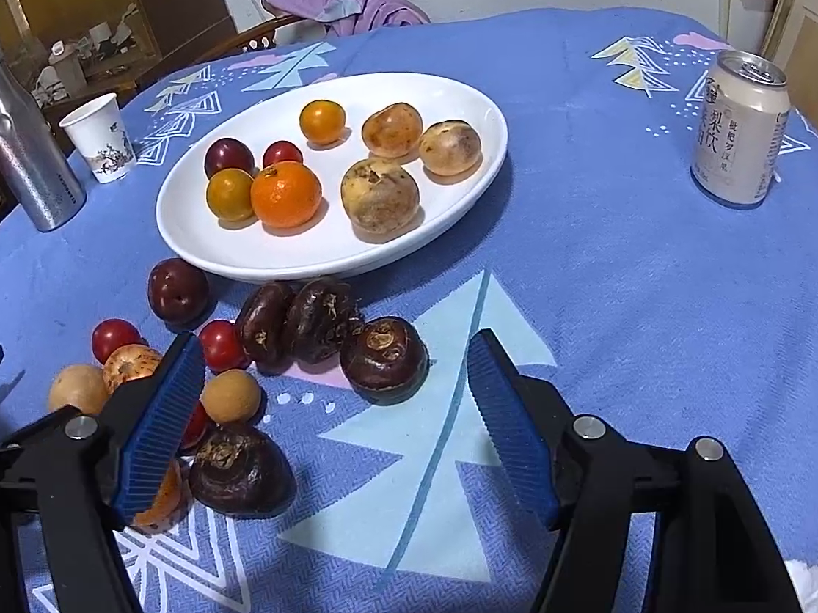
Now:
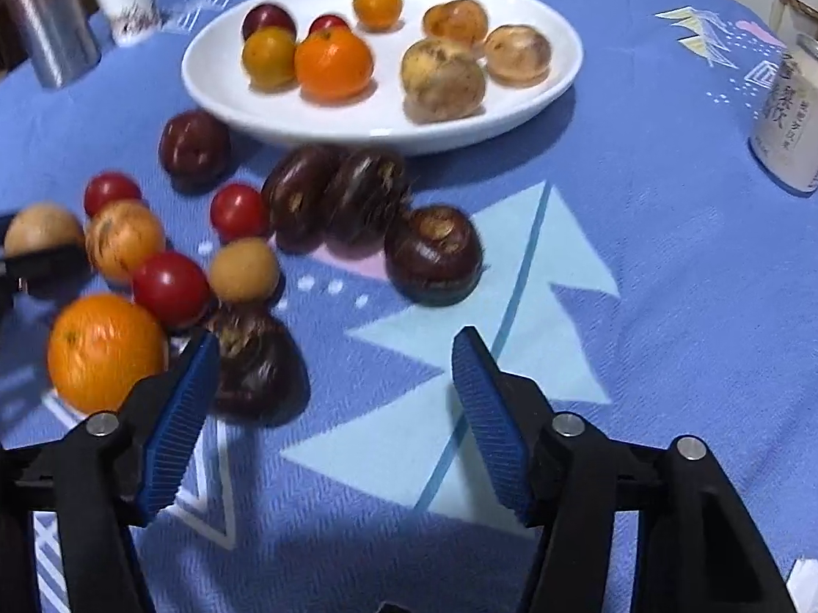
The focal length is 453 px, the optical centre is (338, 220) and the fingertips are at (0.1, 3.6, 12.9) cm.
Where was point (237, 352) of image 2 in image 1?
[231, 464]
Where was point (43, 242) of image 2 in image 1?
[82, 400]
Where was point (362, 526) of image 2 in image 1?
[346, 587]
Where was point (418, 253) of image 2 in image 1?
[366, 364]
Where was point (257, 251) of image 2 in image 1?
[238, 379]
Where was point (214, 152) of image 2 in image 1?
[194, 295]
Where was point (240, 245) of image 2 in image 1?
[224, 375]
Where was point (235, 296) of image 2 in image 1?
[225, 418]
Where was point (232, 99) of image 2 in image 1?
[202, 247]
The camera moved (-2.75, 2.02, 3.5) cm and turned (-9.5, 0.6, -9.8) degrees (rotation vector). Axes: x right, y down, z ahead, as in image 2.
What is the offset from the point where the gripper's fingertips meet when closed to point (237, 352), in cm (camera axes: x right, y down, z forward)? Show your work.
Same point in image 1: (231, 464)
Lens distortion: too large to triangulate
Depth by eye ≈ 14.4 cm
Right of the camera ≈ -3.4 cm
Down from the camera ≈ 4.4 cm
Offset = (right, down, depth) - fingertips = (-3.4, 4.4, 14.4) - (0.1, 3.6, 12.9) = (-3.5, 0.8, 1.5) cm
Would the fingertips close on that exact spot? maybe
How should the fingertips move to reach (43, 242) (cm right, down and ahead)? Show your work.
Same point in image 1: (82, 400)
Lens distortion: too large to triangulate
Depth by eye ≈ 17.4 cm
Right of the camera ≈ -13.4 cm
Down from the camera ≈ 1.0 cm
Offset = (right, down, depth) - fingertips = (-13.4, 1.0, 17.4) - (0.1, 3.6, 12.9) = (-13.5, -2.6, 4.5) cm
Would the fingertips close on that exact spot? no
